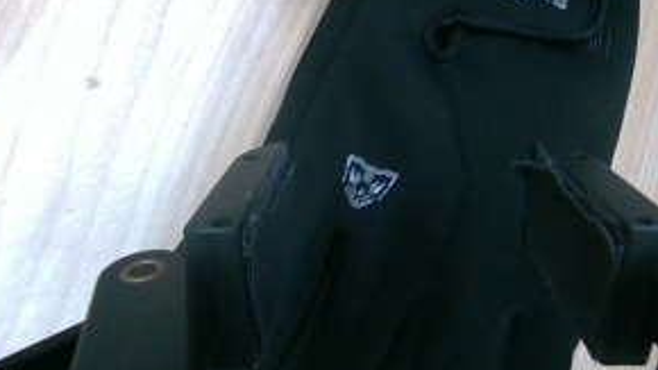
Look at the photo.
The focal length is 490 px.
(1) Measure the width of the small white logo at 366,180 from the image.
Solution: From the image, the width of the small white logo at 366,180 is estimated at 12 mm.
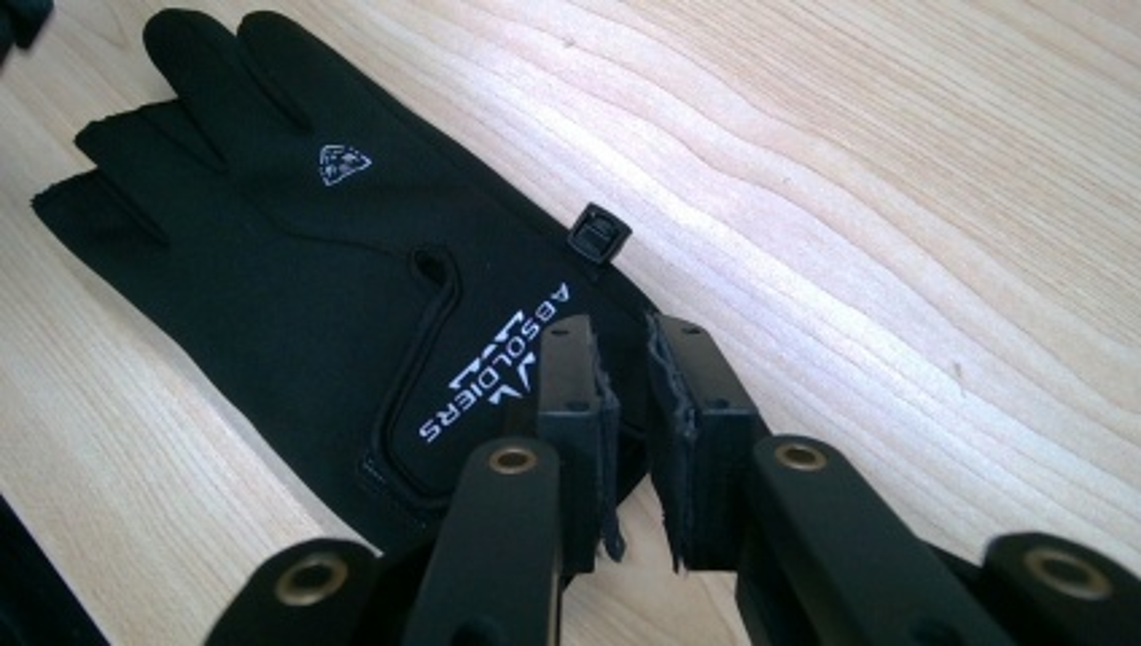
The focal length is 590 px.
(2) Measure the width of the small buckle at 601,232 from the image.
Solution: From the image, the width of the small buckle at 601,232 is estimated at 14 mm.
